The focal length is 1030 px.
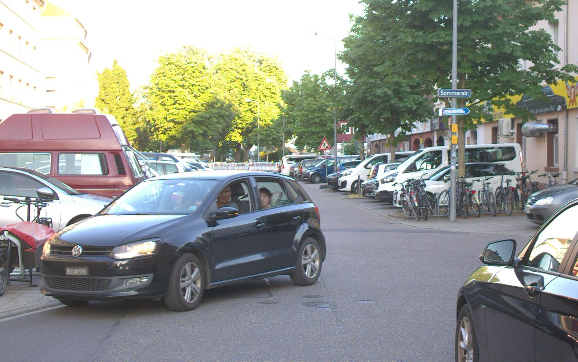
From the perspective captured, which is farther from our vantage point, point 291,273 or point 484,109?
point 484,109

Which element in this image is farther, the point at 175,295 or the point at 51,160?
the point at 51,160

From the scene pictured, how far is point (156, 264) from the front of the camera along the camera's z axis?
33.4 ft

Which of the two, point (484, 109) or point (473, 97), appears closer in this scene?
point (473, 97)

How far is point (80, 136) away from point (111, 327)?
1088cm

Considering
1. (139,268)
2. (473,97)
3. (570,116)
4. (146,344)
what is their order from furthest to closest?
(570,116), (473,97), (139,268), (146,344)

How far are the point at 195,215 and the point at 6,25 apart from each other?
56.1 m

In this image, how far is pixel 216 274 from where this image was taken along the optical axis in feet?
35.4

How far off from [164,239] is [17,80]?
59.5m

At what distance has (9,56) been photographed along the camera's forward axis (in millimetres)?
64337

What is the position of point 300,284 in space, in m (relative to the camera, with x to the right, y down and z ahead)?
(0.16, 1.31, 12.78)

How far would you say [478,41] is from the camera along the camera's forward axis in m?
27.7

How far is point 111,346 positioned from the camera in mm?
8602

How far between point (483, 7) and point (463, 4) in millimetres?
857

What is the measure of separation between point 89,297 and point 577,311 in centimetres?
686

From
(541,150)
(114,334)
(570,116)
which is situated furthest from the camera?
(541,150)

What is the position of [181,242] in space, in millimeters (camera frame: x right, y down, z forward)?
(-1050, 649, 10309)

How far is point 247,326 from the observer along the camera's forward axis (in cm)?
948

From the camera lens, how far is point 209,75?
3014 inches

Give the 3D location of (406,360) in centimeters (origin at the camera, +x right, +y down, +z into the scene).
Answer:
(92, 139, 790)

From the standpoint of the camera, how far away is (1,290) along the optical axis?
11.6 m

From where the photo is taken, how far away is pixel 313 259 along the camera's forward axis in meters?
12.4

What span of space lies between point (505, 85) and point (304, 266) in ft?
57.2
